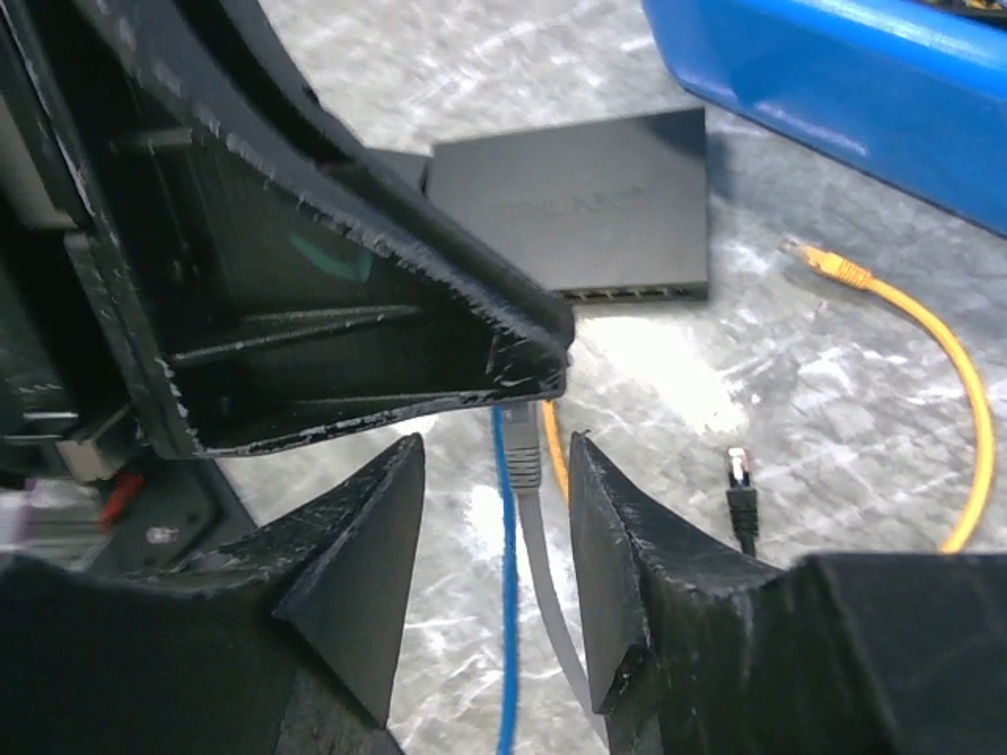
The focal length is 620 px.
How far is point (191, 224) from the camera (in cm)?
11.6
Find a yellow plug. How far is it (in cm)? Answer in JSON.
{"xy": [826, 263], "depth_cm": 28.7}
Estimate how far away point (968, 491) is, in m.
0.268
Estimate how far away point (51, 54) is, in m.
0.092
